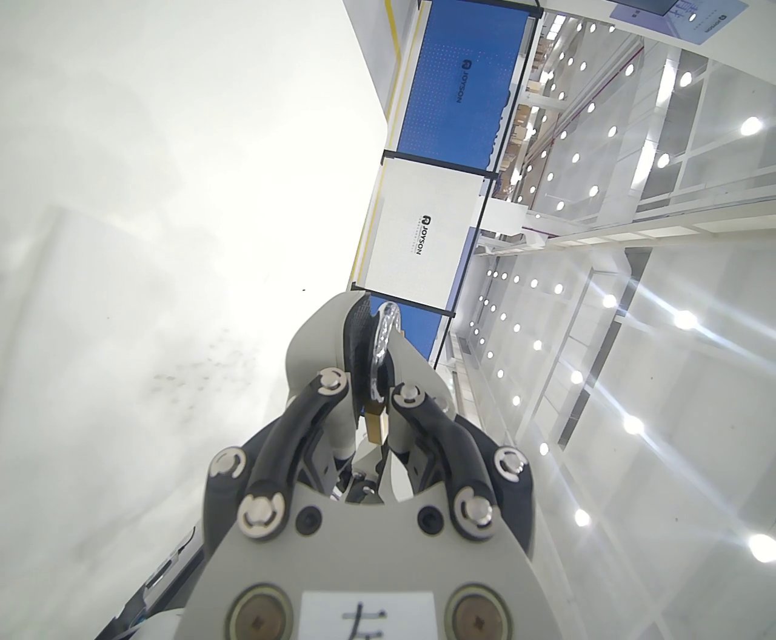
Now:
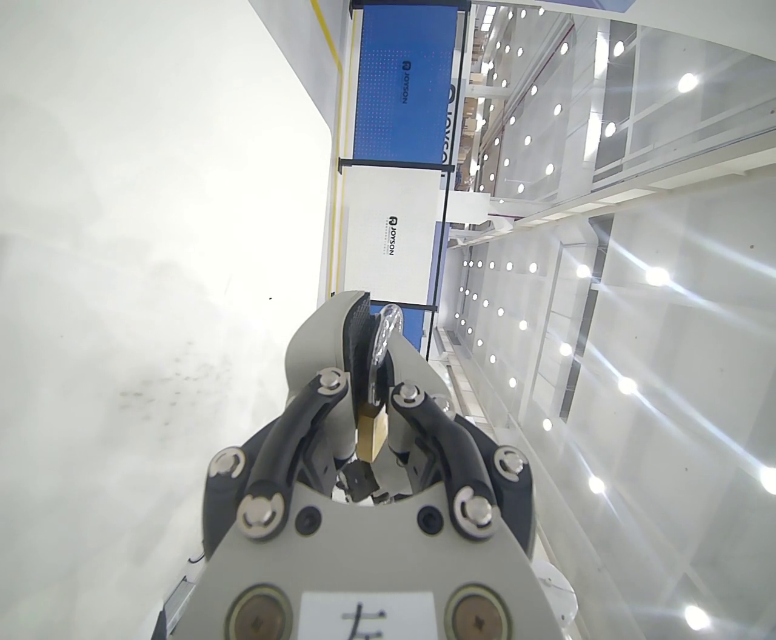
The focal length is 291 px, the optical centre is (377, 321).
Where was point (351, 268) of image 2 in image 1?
[376, 261]
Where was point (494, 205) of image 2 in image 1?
[530, 218]
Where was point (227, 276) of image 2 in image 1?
[270, 265]
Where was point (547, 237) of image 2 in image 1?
[578, 260]
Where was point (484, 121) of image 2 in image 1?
[534, 131]
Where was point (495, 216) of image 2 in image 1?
[528, 230]
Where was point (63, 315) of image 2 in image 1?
[111, 295]
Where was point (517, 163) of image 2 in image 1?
[561, 180]
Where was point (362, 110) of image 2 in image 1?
[414, 102]
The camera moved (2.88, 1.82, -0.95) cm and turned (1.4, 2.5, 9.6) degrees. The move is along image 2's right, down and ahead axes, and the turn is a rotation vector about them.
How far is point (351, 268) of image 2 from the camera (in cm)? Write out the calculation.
Same point in image 1: (376, 261)
Lens distortion: small
Without the rotation = (376, 261) rotated by (-1.4, -2.5, -9.6) degrees = (354, 270)
Shift in x = 354 − 351 = 3 px, too small to triangulate
Depth by eye ≈ 335.1 cm
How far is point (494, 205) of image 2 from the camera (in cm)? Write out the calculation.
Same point in image 1: (530, 218)
Lens distortion: small
Without the rotation = (530, 218) rotated by (-1.4, -2.5, -9.6) degrees = (495, 206)
Shift in x = 495 − 494 = 1 px, too small to triangulate
Depth by eye ≈ 770.7 cm
